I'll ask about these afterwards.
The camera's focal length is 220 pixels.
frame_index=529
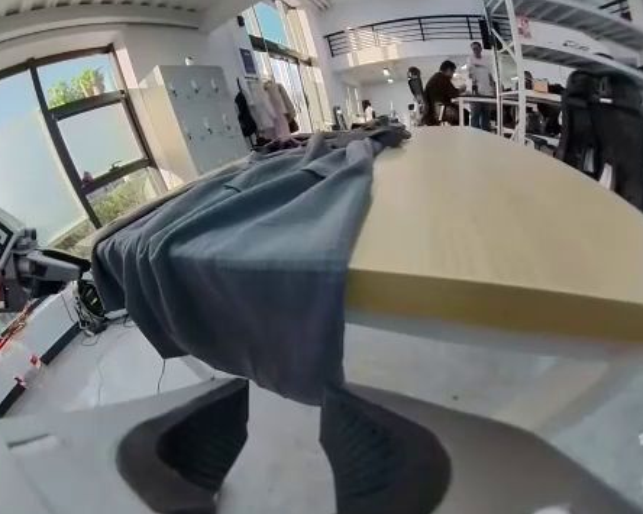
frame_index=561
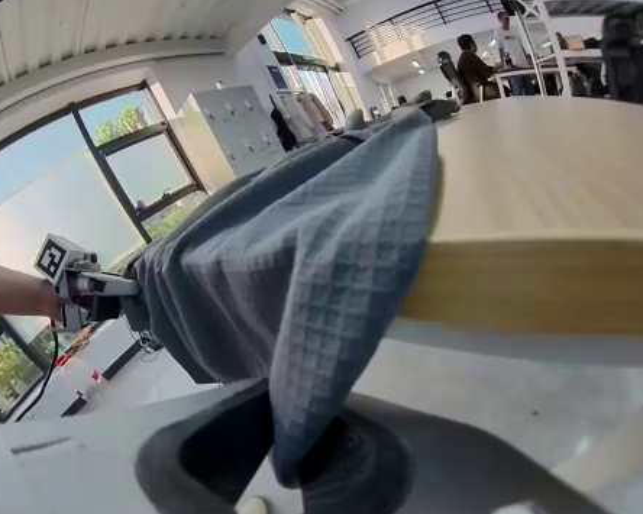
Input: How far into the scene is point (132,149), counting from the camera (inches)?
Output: 69.0 in
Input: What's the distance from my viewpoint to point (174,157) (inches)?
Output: 84.8 in
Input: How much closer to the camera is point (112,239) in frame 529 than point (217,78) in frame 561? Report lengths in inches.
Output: 81.5 in
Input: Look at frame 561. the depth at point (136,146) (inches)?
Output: 70.3 in
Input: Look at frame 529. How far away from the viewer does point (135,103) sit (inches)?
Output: 62.8 in
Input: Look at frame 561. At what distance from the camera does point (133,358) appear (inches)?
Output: 55.9 in
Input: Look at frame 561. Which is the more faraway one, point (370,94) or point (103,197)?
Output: point (370,94)
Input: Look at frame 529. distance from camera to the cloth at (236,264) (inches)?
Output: 4.5 in
